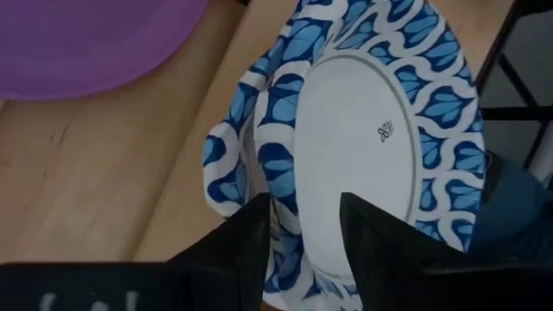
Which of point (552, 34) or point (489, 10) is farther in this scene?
point (552, 34)

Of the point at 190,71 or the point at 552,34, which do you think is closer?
the point at 190,71

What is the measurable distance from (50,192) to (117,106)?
66 mm

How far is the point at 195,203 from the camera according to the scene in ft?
0.580

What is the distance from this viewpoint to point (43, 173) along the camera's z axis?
0.585ft

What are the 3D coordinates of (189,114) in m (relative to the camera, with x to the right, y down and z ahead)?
(-0.061, -0.029, 0.208)

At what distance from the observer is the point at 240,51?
6.73 inches

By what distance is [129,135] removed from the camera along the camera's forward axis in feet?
0.637

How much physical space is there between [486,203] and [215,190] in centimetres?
56.3

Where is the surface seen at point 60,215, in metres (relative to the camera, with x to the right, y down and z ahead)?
(-0.136, 0.038, 0.185)

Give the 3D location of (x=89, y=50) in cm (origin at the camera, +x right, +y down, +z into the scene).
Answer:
(-10.9, -6.1, 17.2)

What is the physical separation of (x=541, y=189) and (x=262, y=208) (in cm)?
73.9

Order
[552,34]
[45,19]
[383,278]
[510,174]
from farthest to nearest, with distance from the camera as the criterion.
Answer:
[552,34] → [510,174] → [45,19] → [383,278]

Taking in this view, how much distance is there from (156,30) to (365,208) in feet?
0.546

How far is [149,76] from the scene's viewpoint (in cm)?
19.3

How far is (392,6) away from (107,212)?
0.212 metres

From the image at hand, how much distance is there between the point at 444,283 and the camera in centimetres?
4.9

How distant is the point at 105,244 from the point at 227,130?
14.2cm

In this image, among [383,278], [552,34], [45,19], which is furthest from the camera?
[552,34]

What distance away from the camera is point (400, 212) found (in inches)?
7.85

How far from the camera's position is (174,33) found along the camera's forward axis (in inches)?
7.11

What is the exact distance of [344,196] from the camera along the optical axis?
0.101 meters

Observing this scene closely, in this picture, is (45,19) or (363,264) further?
(45,19)
